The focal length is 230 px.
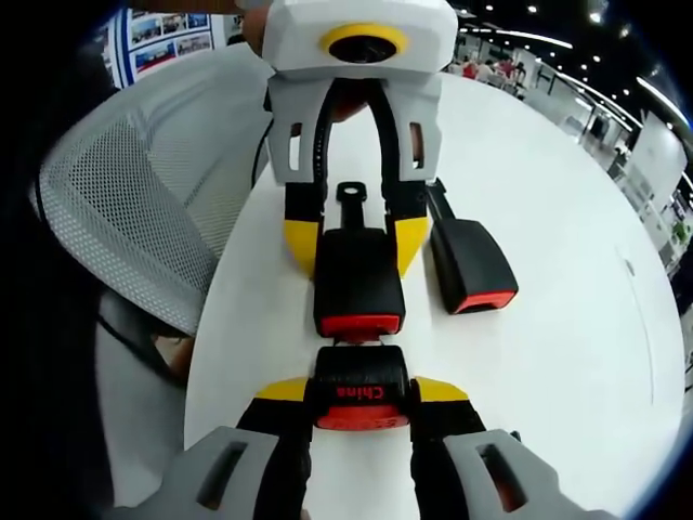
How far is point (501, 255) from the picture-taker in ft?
0.482

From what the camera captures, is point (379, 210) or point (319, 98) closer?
point (319, 98)

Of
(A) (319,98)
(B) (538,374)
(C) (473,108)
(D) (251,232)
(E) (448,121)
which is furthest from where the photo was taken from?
(C) (473,108)

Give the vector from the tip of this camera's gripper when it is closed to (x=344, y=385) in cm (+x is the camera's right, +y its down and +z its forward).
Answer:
(-0.8, -0.5, -2.4)

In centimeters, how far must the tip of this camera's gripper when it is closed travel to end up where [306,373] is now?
3.4

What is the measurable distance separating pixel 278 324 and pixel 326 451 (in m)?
0.090

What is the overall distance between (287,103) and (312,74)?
21 mm

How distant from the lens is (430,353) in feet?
0.453

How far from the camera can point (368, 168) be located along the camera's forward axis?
24.8 cm

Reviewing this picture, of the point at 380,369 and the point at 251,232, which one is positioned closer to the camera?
the point at 380,369

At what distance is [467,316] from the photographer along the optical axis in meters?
0.152

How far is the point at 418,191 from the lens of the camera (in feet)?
0.429

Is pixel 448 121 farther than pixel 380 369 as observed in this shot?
Yes

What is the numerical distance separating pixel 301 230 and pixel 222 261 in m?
0.090

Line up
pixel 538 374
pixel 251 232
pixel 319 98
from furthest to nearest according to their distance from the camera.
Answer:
pixel 251 232
pixel 538 374
pixel 319 98

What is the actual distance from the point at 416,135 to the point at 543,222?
0.744 feet

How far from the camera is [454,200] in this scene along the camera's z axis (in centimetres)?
22.2

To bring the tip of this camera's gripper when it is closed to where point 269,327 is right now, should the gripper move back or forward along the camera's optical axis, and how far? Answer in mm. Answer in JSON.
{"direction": "forward", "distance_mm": 20}

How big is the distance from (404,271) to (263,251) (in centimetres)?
11.4

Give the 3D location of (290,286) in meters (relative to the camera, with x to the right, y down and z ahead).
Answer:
(-0.046, 0.013, 0.164)

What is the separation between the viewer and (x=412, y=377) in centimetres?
13.0

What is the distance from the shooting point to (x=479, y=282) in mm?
133

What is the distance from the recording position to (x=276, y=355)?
13.6cm

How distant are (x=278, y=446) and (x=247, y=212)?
0.208 meters

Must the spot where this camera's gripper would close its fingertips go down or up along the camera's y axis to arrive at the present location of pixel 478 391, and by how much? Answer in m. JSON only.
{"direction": "down", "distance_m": 0.021}

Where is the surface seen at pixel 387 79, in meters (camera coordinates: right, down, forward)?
(0.018, -0.101, 0.091)

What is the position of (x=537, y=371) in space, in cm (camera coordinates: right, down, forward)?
(14.4, 8.1, 12.4)
